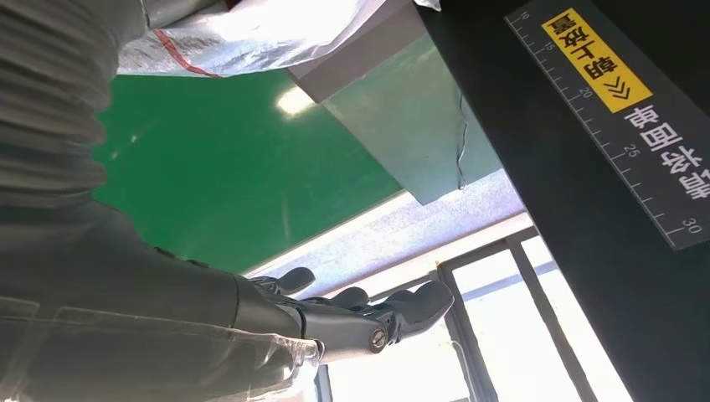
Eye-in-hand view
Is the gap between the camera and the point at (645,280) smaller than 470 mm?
Yes
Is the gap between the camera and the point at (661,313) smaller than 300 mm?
Yes
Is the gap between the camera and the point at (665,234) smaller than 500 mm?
Yes
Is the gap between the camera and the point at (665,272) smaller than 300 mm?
Yes
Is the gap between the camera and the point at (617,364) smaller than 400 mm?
Yes
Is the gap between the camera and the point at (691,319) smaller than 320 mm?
Yes
